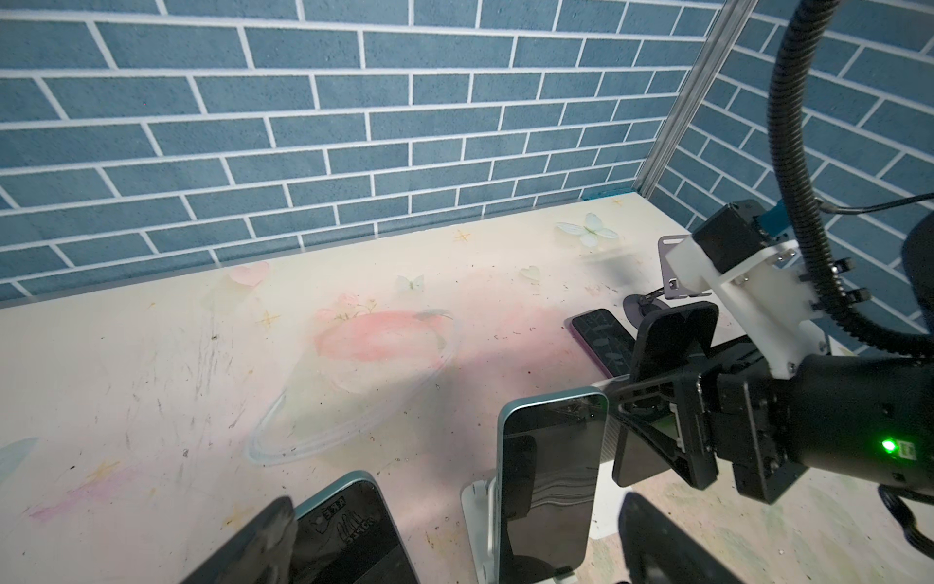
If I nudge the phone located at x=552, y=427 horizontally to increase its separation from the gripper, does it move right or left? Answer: right
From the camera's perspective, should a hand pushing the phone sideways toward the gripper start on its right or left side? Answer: right
